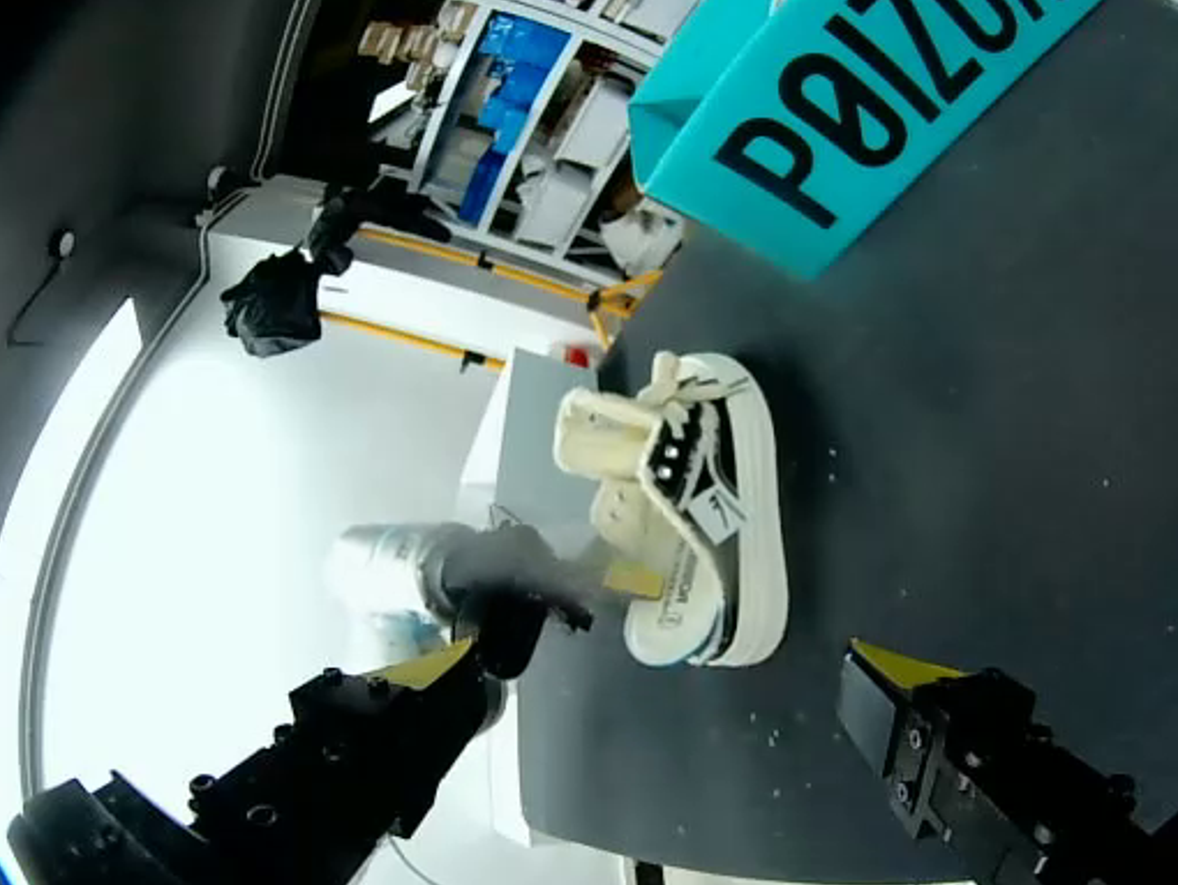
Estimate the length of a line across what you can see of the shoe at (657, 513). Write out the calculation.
Physical size ≈ 13.7 cm
Edge pixels: (591, 520), (777, 502)
Apparent size = √((777 - 591)² + (520 - 502)²) = 187 px
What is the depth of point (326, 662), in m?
1.289
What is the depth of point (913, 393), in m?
0.257
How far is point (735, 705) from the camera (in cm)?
32.5
